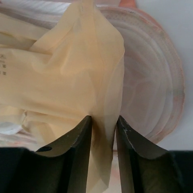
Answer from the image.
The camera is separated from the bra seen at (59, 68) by 170 millimeters.
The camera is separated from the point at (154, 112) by 184 millimeters.
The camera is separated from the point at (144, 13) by 170 millimeters.
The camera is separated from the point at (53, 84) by 176 millimeters.
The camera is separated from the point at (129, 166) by 64 millimeters.
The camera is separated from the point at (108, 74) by 132 millimeters.
